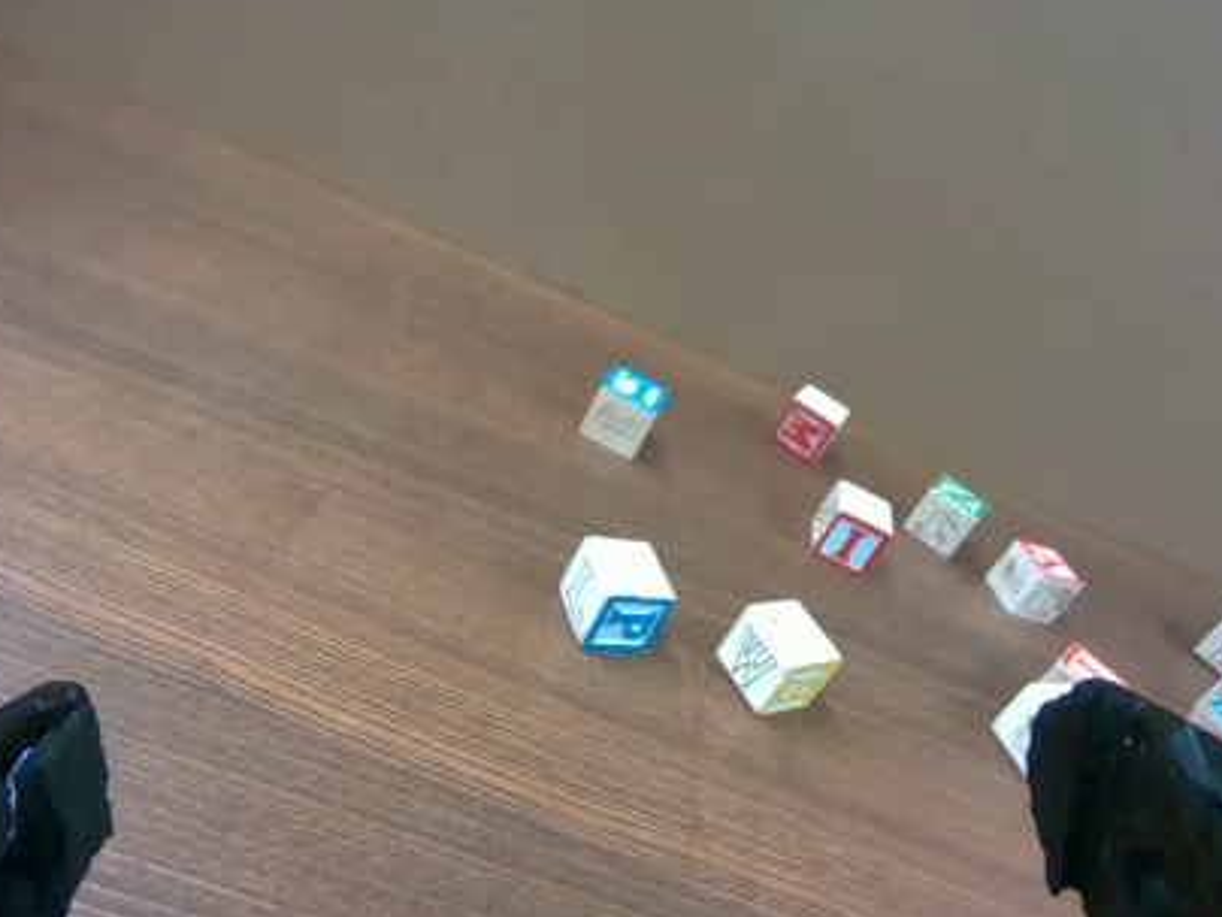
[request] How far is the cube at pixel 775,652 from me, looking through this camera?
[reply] Around 36.7 cm.
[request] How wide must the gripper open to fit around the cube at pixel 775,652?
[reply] Around 3.7 cm.
